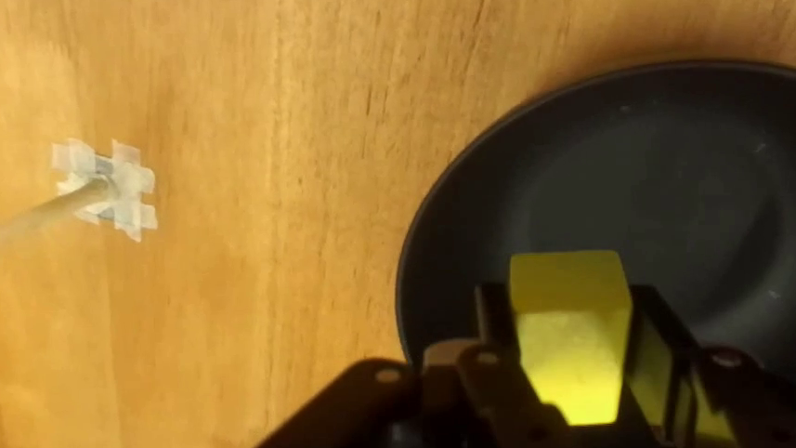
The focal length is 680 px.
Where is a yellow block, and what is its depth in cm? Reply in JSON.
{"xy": [567, 285], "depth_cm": 15.7}
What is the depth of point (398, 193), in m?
0.278
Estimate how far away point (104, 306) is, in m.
0.344
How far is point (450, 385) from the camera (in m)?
0.126
